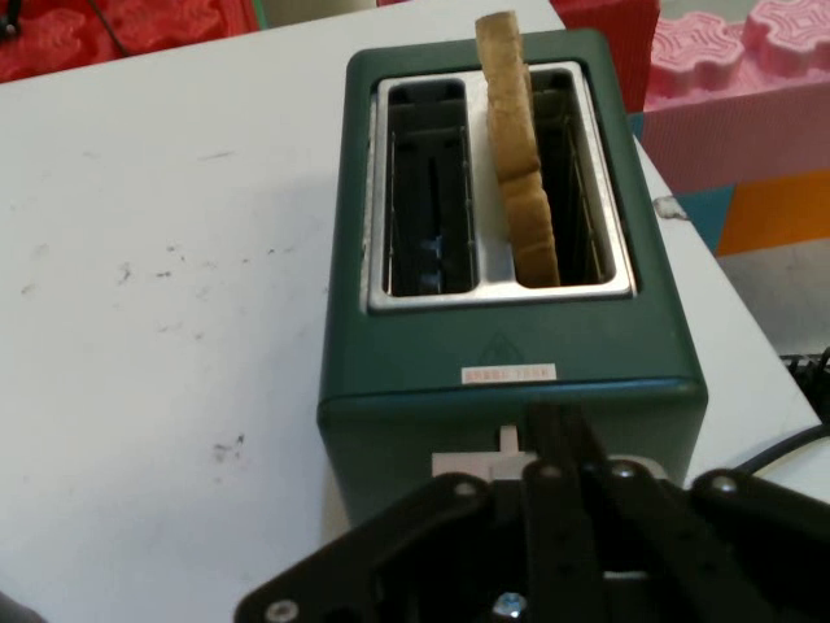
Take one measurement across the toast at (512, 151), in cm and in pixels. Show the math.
True span ≈ 1.5 cm
Opposite edges: (493, 154), (537, 148)
Span in the image = sqrt((537 - 493)^2 + (154 - 148)^2) = 44 px
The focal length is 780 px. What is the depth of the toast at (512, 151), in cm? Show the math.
Distance from the camera = focal length * true span / span in the image = 780 * 1.5 / 44 = 26.6 cm
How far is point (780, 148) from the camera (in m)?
1.054
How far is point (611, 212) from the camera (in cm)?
29.5
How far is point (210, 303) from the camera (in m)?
0.499
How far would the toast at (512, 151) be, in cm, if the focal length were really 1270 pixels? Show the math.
Distance from the camera = focal length * true span / span in the image = 1270 * 1.5 / 44 = 43.3 cm
